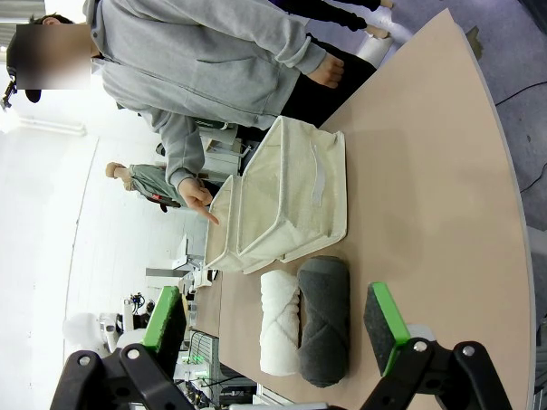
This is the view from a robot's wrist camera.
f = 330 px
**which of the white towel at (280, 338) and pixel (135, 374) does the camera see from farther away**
The white towel at (280, 338) is more distant.

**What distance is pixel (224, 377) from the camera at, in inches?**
About 73.8 in.

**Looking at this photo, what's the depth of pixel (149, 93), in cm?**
Maybe 75.3 cm.

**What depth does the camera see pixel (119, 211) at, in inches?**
Roughly 216.6 in from the viewpoint.

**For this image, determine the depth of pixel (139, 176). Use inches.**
Approximately 100.1 in.

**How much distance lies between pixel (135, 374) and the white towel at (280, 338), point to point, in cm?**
Just about 56.5 cm.

